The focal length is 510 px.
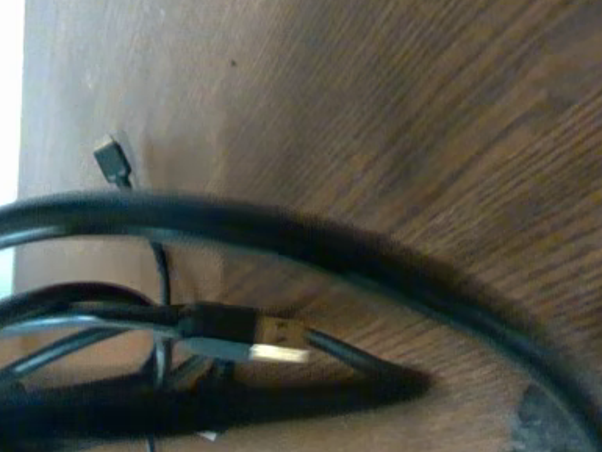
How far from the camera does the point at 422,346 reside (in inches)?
5.45

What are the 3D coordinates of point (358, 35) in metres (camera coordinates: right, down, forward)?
(0.016, -0.052, 0.140)

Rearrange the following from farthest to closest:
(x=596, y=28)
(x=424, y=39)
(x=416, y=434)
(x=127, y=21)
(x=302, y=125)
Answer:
(x=127, y=21) → (x=302, y=125) → (x=416, y=434) → (x=424, y=39) → (x=596, y=28)

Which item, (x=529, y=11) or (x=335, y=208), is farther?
(x=335, y=208)

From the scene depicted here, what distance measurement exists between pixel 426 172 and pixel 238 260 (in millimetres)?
108

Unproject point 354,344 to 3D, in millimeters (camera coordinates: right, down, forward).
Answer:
(17, 38, 162)

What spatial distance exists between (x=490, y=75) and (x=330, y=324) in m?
0.092

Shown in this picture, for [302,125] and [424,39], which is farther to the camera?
[302,125]

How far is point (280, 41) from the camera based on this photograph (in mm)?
169

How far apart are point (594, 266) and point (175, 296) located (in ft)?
0.718

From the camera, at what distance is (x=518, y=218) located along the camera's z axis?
0.111 metres

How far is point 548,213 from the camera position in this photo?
10.6 cm

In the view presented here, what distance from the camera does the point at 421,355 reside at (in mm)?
140

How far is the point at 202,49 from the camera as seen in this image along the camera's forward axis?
21.2 centimetres

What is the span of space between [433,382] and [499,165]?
6.1cm

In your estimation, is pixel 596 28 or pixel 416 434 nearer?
pixel 596 28

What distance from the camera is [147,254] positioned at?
300 mm

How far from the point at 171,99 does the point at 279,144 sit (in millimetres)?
92

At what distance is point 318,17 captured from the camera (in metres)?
0.152

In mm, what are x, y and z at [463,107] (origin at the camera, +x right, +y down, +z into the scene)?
(37, -27, 118)

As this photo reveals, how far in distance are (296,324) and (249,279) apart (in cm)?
3.9

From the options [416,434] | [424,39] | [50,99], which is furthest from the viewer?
[50,99]

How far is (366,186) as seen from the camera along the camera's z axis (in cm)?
14.7
